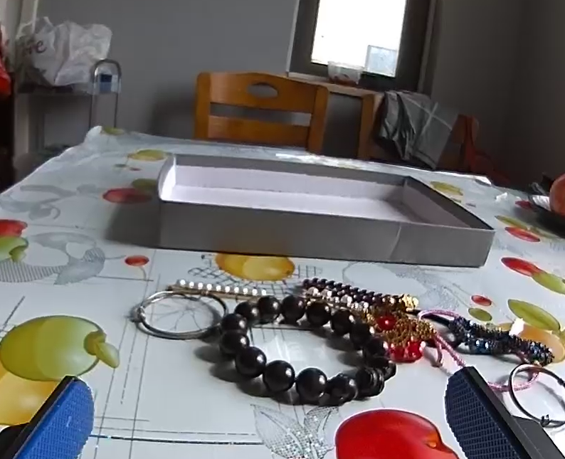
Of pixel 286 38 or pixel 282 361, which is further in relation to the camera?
pixel 286 38

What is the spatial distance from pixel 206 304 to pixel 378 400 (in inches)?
4.52

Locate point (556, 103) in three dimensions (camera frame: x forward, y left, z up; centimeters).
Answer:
(125.8, -94.5, 44.7)

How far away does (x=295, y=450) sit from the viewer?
0.507 feet

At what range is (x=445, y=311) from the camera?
0.272 meters

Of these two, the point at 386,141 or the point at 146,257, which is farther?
the point at 386,141

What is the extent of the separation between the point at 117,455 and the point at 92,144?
24.30 inches

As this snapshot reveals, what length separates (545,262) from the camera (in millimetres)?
429

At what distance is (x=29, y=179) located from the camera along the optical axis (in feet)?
1.446

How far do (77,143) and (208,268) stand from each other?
4.333 feet

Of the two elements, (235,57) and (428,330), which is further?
(235,57)

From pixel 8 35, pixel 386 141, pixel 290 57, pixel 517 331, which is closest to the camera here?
pixel 517 331

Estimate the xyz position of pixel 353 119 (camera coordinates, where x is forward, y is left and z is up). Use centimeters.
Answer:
(147.8, -24.6, 38.1)

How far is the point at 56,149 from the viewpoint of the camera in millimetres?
1256

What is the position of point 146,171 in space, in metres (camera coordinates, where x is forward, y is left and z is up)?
(0.530, 0.170, 0.074)

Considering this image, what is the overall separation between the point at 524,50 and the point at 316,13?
32.23 inches

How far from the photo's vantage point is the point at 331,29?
1512 mm

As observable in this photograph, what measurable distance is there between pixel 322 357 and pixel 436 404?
0.063 meters

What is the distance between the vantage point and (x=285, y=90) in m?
1.352

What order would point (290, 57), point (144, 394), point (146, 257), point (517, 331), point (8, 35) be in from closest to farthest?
point (144, 394), point (517, 331), point (146, 257), point (290, 57), point (8, 35)

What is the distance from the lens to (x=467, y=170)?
139.5 centimetres

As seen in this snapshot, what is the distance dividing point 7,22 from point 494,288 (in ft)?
10.386

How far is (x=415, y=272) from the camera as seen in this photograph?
345mm
